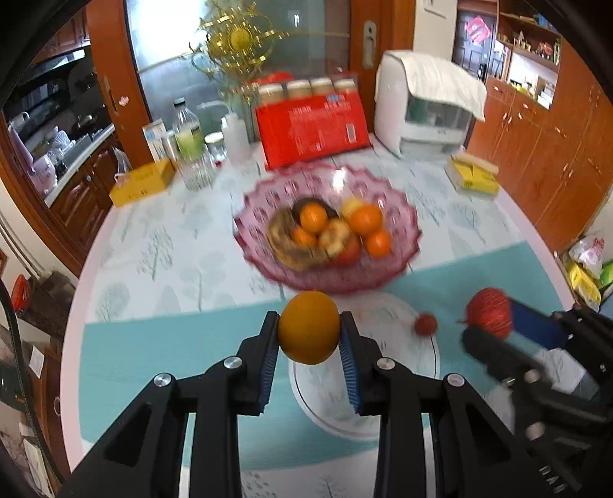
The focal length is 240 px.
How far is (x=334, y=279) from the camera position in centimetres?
29.7

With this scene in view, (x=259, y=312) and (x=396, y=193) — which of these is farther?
(x=396, y=193)

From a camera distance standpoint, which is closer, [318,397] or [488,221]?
[318,397]

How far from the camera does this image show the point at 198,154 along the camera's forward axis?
522 millimetres

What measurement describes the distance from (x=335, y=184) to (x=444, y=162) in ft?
1.335

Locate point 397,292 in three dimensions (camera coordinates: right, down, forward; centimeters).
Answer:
(13.9, 4.9, 33.2)

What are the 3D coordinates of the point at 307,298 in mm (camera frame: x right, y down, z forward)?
(1, 19, 111)

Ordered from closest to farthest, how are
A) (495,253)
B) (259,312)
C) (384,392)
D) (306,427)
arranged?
(384,392), (306,427), (259,312), (495,253)

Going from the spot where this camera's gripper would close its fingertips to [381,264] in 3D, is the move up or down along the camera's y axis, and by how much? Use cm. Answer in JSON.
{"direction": "up", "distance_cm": 2.8}

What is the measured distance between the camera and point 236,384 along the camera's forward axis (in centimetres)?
7.1

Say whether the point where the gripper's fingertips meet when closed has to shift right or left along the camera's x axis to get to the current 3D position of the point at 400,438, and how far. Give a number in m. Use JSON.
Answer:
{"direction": "right", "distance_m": 0.025}

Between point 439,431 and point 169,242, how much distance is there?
475 millimetres

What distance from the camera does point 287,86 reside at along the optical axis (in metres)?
0.427

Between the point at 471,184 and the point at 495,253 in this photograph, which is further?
the point at 471,184

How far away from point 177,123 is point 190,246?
1.129 feet

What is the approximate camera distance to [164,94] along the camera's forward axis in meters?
0.457

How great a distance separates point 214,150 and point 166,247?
12.32 inches

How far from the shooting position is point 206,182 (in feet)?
1.632

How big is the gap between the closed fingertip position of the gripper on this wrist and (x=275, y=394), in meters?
0.183

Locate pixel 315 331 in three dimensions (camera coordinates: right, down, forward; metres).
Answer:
(0.005, 0.032, 0.103)

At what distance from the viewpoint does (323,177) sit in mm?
422

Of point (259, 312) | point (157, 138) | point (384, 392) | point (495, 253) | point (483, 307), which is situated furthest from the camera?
point (157, 138)

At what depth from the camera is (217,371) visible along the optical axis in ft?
0.235

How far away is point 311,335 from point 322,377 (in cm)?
19.9

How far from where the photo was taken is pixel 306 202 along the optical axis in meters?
0.370

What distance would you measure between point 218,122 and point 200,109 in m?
0.069

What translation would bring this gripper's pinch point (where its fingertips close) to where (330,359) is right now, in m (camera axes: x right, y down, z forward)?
(0.033, 0.091, 0.149)
